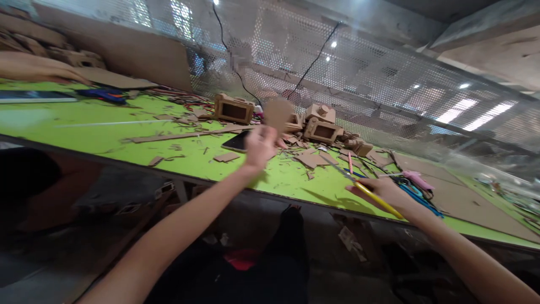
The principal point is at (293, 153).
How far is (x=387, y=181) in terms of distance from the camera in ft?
0.816

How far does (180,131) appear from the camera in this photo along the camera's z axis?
0.408m

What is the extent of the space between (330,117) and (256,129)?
0.498 meters

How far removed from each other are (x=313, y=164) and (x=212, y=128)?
388 millimetres

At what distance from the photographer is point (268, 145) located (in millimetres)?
243

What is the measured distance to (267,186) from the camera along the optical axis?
0.296 metres

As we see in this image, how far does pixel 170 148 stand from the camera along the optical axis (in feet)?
1.086

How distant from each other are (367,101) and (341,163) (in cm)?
48.1

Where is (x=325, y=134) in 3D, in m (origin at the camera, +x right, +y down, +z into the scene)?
(0.145, -0.115, 0.607)

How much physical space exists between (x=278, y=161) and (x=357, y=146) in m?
0.420

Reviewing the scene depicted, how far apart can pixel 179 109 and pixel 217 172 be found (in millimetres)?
476

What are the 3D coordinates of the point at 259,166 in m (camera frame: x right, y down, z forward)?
(-0.059, 0.030, 0.236)

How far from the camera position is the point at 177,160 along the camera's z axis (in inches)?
11.83

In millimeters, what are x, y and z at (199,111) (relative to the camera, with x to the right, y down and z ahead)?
(-391, -232, 564)

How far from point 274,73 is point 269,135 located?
586mm

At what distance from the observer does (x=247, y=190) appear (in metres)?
0.291

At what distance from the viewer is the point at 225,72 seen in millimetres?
1130

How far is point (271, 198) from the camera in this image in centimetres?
28.8
